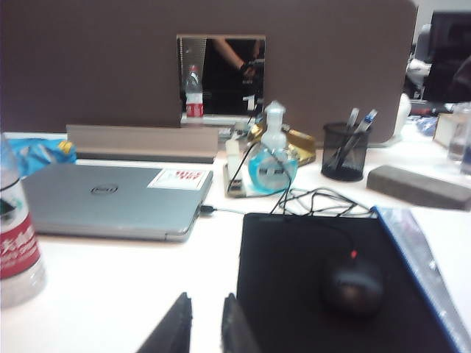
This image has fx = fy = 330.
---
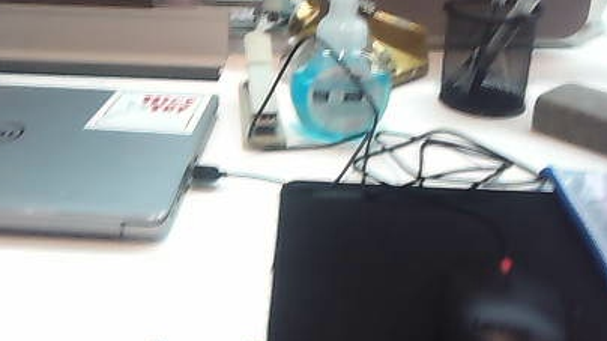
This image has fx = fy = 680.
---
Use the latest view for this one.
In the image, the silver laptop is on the left.
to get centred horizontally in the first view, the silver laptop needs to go right.
